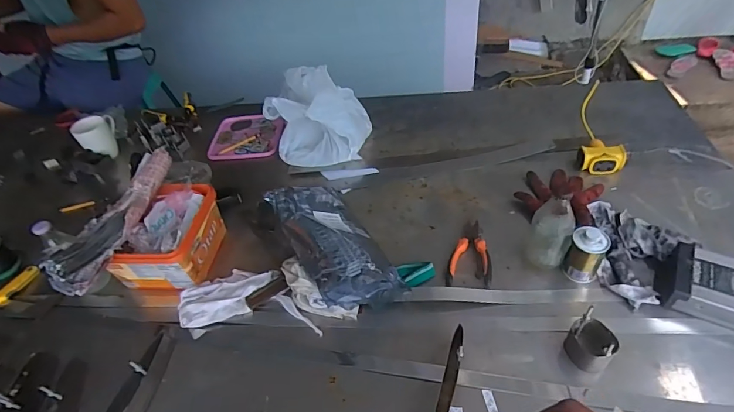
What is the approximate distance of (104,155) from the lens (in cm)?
109.3

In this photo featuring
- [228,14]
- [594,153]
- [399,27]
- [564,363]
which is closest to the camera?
[564,363]

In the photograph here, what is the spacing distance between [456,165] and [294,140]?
400 mm

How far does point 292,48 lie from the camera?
1975mm

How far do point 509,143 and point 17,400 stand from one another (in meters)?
1.044

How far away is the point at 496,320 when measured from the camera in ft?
2.209

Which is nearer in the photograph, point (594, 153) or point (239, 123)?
point (594, 153)

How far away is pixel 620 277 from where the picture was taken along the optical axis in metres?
0.707

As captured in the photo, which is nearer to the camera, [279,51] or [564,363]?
[564,363]

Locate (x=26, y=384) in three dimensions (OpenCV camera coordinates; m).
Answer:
(-0.547, 0.287, 0.664)

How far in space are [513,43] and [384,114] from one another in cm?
149.7

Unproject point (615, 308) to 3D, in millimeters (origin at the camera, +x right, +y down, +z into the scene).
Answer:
(405, 167, 674)

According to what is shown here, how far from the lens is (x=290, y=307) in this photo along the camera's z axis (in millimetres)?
738

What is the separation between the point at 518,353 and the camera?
0.647 metres

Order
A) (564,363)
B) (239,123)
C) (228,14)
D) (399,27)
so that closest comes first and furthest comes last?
(564,363) → (239,123) → (228,14) → (399,27)

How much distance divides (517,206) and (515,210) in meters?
0.010

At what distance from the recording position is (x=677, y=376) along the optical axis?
60.2 centimetres

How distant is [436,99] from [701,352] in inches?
32.79

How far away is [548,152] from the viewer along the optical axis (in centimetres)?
95.0

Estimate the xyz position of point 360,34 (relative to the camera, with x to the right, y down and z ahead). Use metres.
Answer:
(-0.030, -0.824, 1.988)

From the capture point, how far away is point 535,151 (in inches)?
37.61

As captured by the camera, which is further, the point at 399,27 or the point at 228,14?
the point at 399,27

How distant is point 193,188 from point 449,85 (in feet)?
5.038
